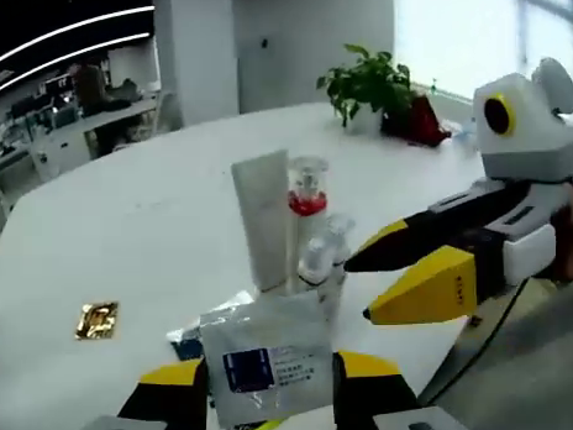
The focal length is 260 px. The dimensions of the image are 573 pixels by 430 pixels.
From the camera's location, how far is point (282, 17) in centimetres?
257.2

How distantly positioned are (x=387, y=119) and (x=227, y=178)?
0.727m

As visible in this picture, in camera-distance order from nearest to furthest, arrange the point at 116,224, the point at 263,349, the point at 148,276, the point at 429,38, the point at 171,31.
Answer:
the point at 263,349, the point at 148,276, the point at 116,224, the point at 429,38, the point at 171,31

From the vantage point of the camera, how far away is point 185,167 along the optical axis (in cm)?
69.3

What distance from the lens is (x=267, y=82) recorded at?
3.220 m

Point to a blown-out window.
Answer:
(482, 14)

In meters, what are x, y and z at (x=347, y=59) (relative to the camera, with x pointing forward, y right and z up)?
(2.334, 0.662, 1.618)

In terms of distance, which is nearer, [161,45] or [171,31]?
[171,31]

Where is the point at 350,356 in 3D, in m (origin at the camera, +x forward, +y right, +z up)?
(0.094, 0.027, -0.057)

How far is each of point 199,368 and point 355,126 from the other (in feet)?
3.334

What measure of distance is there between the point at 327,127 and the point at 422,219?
0.930 m

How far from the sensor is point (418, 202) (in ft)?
1.742

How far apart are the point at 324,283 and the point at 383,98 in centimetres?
81.1

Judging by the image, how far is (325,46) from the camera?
95.50 inches

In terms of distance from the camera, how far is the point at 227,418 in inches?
3.67

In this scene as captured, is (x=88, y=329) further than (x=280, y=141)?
No

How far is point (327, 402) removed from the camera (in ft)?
0.318

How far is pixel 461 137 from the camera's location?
3.125 ft
